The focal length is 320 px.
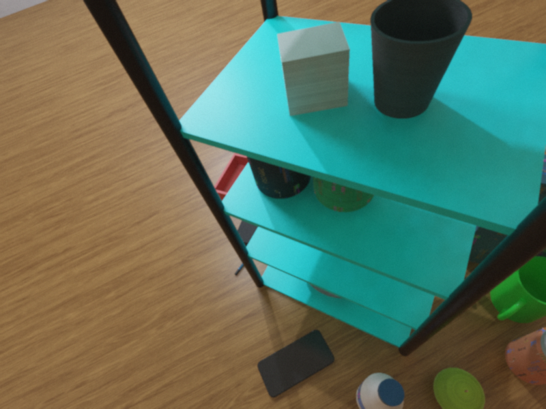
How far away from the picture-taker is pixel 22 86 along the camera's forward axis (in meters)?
1.41

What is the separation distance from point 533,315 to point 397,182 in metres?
0.53

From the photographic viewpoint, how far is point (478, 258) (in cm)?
67.3

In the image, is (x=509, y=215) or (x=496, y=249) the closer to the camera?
(x=509, y=215)

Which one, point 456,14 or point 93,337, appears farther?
point 93,337

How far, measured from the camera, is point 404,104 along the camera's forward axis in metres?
0.28

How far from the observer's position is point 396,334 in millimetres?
633

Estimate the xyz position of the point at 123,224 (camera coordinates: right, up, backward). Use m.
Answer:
(-0.422, -0.057, -0.903)

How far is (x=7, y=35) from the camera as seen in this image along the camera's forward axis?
1.73m

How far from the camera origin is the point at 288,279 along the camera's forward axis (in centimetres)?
73.0

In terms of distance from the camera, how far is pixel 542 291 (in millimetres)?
620

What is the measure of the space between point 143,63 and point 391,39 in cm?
20.0

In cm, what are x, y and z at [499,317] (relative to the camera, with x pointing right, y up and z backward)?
(41.3, -20.7, -58.4)

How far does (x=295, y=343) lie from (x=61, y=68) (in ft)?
5.09

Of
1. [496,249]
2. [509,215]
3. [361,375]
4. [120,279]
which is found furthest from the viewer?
[120,279]

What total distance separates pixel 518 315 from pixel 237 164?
0.74 m

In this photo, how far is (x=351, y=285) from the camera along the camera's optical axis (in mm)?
539
